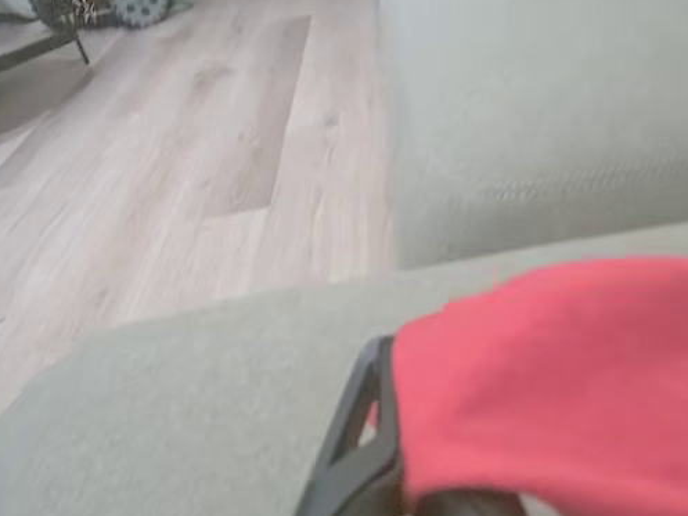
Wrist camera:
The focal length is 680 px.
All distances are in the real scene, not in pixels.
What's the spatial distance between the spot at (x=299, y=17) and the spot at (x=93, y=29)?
93 centimetres
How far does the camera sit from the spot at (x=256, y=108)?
165 centimetres
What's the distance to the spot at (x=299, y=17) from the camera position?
223 centimetres
